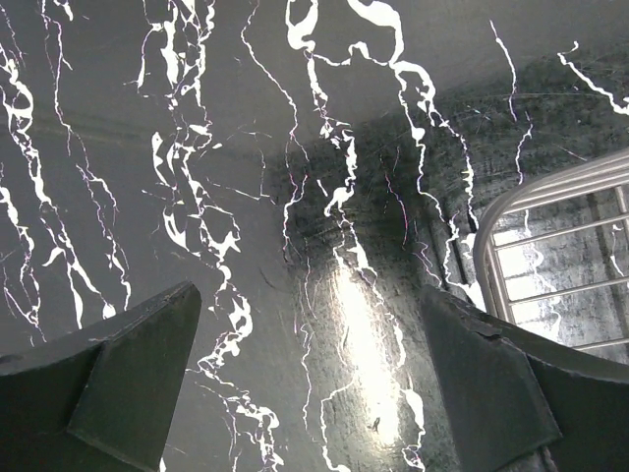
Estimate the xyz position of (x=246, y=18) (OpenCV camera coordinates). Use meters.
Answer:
(-0.042, -0.135, 0.231)

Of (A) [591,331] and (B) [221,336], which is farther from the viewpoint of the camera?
(B) [221,336]

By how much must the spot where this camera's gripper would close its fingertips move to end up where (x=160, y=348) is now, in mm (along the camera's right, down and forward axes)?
(-43, 12, -39)

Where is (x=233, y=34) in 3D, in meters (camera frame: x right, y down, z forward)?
(-0.051, -0.126, 0.234)

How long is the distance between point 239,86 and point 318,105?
0.053 metres

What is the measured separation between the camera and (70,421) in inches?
2.72

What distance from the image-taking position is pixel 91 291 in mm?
285

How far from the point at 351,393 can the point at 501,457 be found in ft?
0.560

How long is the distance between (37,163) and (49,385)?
0.282m

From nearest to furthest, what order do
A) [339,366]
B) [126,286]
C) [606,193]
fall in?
[606,193] → [339,366] → [126,286]

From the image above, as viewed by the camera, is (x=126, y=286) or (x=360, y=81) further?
(x=126, y=286)

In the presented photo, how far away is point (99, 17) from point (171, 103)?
0.255 ft

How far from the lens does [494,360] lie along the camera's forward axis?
0.090 metres

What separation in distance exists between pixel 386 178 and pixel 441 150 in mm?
34

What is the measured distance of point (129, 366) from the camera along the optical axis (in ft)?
0.298

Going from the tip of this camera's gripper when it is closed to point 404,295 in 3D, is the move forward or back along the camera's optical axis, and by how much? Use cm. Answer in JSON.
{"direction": "forward", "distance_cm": 8.3}

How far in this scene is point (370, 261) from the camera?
234mm

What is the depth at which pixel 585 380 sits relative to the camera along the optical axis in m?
0.060

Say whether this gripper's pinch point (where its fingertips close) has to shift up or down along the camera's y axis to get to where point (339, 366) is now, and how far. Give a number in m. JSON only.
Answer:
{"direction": "down", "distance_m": 0.063}

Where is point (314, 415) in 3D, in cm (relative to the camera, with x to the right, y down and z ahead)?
(-0.1, 11.8, 25.7)

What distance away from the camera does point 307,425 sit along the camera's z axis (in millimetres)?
259

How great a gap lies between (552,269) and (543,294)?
0.048 feet

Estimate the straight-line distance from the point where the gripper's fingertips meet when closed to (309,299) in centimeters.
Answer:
9.9

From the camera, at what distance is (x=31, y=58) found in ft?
0.884

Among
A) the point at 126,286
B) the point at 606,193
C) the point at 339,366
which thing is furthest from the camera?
the point at 126,286

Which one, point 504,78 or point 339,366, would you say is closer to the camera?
point 504,78

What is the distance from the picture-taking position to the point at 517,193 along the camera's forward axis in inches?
8.28
